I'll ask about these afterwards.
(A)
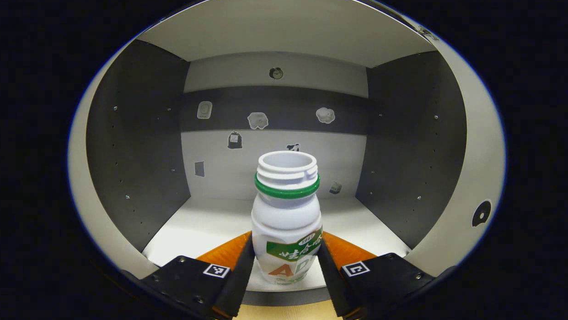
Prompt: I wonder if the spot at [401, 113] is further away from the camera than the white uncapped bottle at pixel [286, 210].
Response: Yes

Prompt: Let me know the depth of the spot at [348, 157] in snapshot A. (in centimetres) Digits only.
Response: 37.9

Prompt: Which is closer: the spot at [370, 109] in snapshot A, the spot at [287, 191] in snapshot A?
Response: spot at [287, 191] in snapshot A

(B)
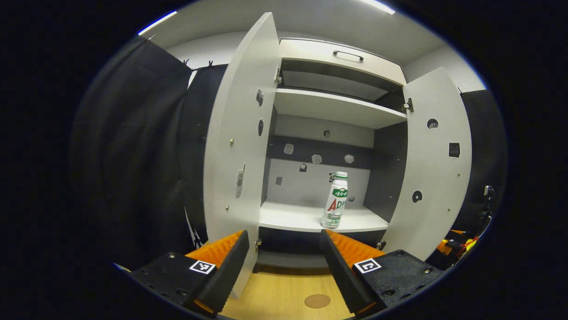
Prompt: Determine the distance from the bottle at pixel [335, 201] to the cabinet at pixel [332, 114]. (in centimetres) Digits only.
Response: 41.0

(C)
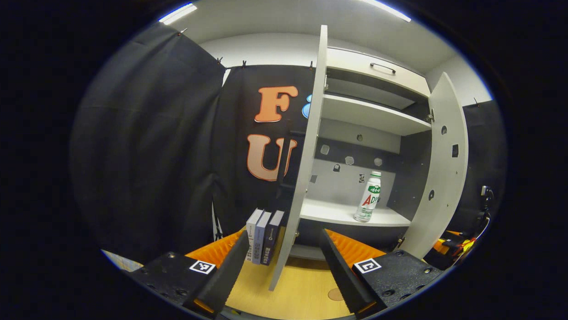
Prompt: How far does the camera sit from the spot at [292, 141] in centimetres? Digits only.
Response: 90.0

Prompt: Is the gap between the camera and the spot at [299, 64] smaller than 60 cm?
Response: No

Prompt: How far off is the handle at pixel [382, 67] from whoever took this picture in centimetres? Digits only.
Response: 40.2

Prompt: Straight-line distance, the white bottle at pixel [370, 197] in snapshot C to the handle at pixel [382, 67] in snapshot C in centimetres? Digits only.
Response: 61.9

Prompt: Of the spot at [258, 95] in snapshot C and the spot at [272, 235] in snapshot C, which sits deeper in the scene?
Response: spot at [258, 95] in snapshot C

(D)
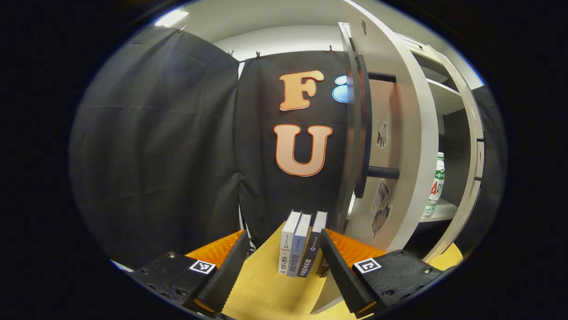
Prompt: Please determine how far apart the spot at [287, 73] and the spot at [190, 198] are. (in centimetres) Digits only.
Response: 102.0

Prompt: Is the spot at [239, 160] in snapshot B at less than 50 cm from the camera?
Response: Yes

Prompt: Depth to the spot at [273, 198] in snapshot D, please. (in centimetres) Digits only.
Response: 85.7

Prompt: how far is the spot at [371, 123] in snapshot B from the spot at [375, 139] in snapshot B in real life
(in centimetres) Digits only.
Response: 12.1

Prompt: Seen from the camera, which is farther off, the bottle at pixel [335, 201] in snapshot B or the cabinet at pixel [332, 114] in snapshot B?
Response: cabinet

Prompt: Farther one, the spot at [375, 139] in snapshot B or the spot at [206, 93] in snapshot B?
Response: spot at [206, 93] in snapshot B

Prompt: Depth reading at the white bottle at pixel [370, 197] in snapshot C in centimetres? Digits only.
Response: 41.6

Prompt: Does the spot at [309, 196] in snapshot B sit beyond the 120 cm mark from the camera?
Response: No

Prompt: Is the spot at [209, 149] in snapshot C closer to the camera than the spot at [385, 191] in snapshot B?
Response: No

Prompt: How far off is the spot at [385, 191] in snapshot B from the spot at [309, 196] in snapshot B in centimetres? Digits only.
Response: 35.8

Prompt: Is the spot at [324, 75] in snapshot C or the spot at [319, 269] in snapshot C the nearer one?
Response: spot at [324, 75] in snapshot C

